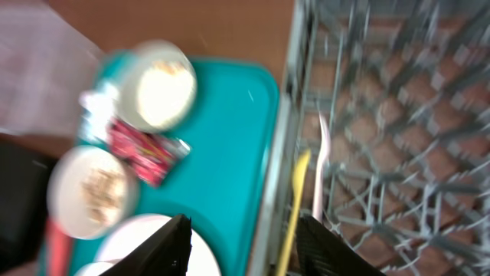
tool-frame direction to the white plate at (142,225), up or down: Down.
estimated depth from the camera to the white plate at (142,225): 33.1 centimetres.
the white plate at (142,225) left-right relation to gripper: Left.
